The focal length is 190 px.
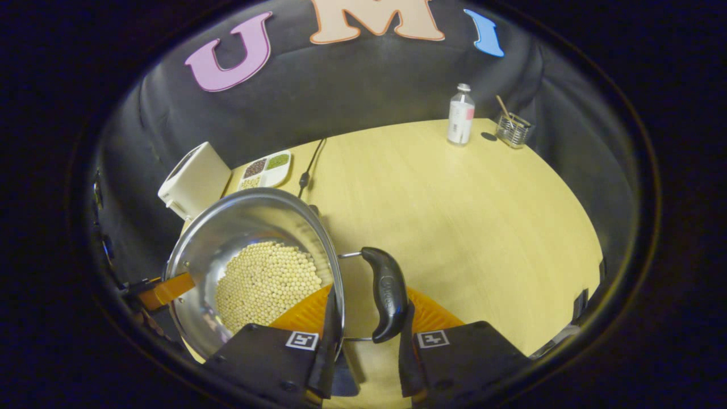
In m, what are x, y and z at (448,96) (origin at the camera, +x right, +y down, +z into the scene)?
(0.266, -0.399, 0.419)

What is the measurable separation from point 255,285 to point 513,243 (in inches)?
15.34

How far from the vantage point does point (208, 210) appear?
0.595 ft

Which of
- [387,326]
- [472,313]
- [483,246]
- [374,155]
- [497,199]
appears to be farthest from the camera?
[374,155]

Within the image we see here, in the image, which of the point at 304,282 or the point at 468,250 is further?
the point at 468,250

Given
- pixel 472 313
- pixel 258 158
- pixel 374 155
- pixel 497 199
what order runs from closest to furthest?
1. pixel 472 313
2. pixel 497 199
3. pixel 374 155
4. pixel 258 158

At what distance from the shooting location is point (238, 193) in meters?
0.184

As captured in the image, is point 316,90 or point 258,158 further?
point 258,158

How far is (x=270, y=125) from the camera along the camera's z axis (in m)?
0.396

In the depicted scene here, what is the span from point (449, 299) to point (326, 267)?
6.54 inches

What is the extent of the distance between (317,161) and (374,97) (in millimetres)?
255

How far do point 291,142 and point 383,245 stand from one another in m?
0.426

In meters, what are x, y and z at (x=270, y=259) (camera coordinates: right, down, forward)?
(-0.123, 0.075, 0.206)

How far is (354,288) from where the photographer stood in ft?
0.737

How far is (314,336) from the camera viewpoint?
0.061 meters

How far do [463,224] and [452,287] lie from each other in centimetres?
11.7

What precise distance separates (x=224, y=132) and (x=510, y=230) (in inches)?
26.88

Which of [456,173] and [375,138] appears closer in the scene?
[456,173]

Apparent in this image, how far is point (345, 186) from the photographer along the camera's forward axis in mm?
354

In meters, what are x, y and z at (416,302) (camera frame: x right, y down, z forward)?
(0.035, 0.071, 0.103)

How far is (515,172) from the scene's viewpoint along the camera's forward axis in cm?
31.6

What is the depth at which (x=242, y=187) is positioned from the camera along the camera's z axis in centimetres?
36.8

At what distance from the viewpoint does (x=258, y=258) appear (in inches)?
8.23
